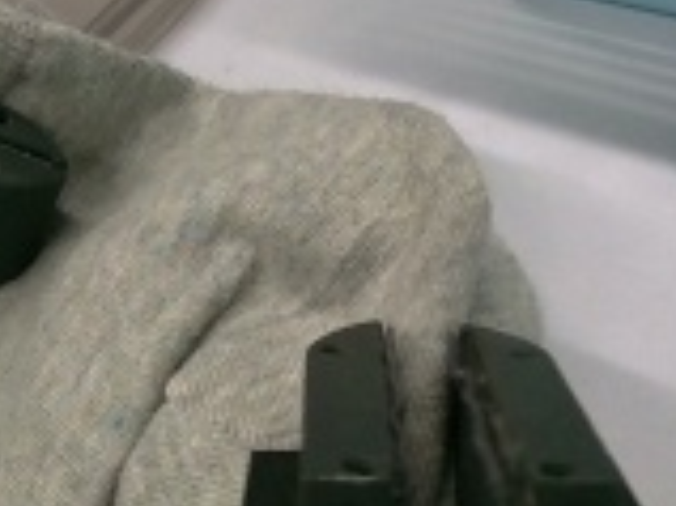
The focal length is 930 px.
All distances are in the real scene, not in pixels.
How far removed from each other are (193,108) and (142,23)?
0.170 ft

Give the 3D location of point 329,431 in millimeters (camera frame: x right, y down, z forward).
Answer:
(-1, 15, 75)

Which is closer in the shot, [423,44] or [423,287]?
[423,287]

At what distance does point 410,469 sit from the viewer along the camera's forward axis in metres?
0.090

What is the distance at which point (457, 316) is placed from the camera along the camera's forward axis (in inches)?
3.82

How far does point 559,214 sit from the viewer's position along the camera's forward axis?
0.433 feet

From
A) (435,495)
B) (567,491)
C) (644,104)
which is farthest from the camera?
(644,104)

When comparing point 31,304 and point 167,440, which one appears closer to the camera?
point 167,440

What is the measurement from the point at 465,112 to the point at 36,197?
0.221ft

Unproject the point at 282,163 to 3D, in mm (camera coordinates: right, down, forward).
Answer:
(-7, -11, 118)

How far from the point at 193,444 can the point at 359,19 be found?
9.8 cm

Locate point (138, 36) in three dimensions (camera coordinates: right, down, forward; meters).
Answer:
(-0.038, -0.041, 0.183)

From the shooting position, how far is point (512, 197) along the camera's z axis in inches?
5.37

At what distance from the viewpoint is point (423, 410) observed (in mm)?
92

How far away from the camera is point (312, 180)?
0.114 metres

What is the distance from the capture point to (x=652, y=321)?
0.117m

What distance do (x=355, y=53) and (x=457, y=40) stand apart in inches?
0.71

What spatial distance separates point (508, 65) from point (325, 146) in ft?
0.161

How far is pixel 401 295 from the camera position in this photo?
0.326 feet

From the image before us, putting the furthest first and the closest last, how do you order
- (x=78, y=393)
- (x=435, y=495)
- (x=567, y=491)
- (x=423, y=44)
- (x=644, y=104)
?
(x=423, y=44), (x=644, y=104), (x=78, y=393), (x=435, y=495), (x=567, y=491)

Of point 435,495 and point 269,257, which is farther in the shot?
point 269,257

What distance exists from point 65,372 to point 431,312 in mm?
47

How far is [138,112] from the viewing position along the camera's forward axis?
141 mm
